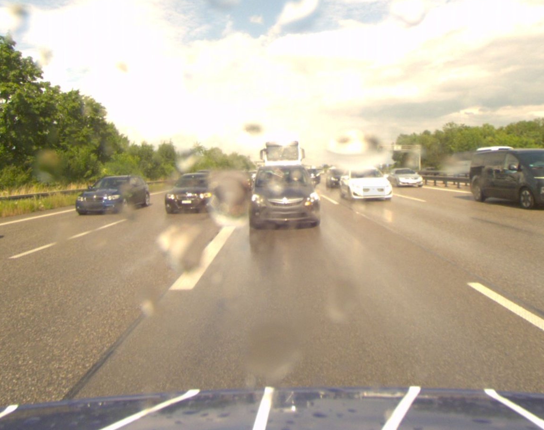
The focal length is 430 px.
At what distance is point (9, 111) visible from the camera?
20.6 meters

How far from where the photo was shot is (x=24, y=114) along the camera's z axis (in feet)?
84.7

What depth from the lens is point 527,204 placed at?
43.7ft

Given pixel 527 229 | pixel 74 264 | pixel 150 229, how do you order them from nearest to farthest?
1. pixel 74 264
2. pixel 527 229
3. pixel 150 229

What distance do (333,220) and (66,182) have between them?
20.0m

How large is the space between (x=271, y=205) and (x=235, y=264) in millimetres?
3036

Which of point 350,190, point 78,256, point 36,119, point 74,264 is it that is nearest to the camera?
point 74,264

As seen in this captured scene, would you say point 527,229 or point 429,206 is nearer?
point 527,229

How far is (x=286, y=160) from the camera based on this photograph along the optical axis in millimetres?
28552

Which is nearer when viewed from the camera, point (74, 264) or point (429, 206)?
point (74, 264)

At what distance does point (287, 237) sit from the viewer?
404 inches

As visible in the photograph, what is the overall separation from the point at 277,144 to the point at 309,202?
17.9m

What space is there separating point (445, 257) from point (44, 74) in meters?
22.2

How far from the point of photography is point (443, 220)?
12406mm

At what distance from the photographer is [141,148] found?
46.6 metres

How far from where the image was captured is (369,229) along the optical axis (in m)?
11.0

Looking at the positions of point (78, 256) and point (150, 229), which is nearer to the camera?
point (78, 256)

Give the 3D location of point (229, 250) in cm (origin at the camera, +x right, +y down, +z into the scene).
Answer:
(-86, 69, 882)

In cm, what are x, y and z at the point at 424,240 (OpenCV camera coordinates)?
(327, 51, 928)

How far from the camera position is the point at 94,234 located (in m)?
11.5

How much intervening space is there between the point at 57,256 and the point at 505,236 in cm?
936

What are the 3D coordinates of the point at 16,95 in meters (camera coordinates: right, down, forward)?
(-12.41, -5.81, 20.32)

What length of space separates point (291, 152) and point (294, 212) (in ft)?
65.7
